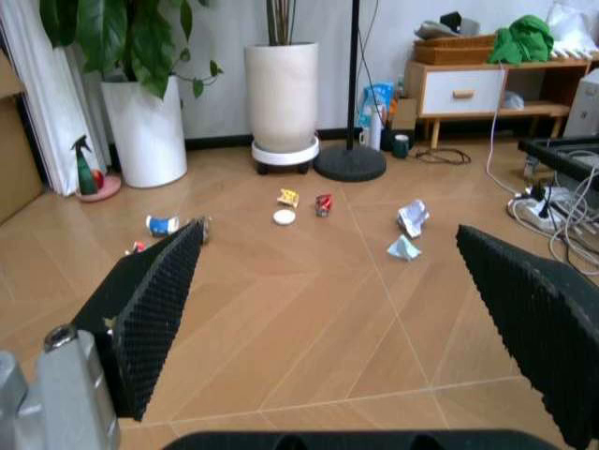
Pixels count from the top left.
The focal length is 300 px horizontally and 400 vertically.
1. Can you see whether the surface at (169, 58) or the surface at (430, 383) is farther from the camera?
It's the surface at (169, 58).
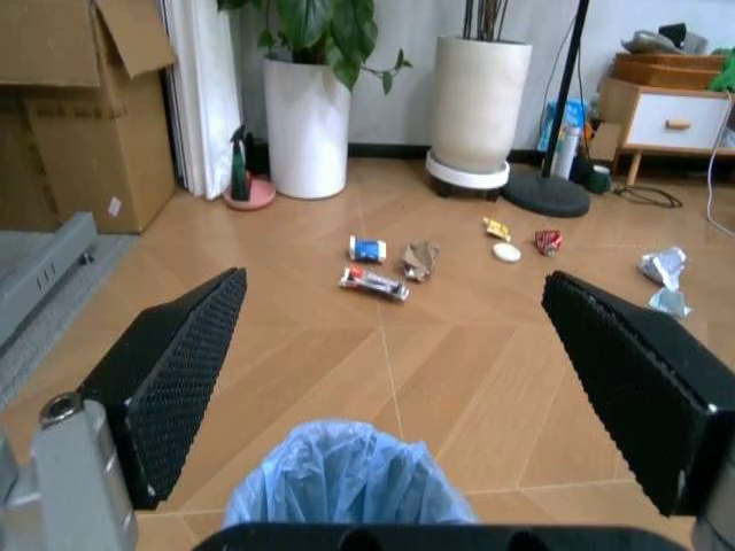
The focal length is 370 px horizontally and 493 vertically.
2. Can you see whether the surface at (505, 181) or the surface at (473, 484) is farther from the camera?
It's the surface at (505, 181).
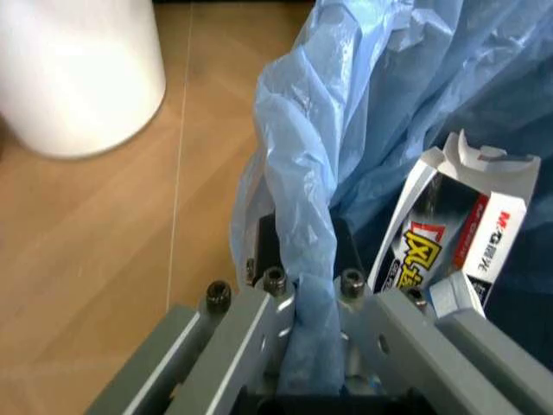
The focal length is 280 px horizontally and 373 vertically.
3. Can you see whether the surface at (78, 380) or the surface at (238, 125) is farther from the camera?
It's the surface at (238, 125).
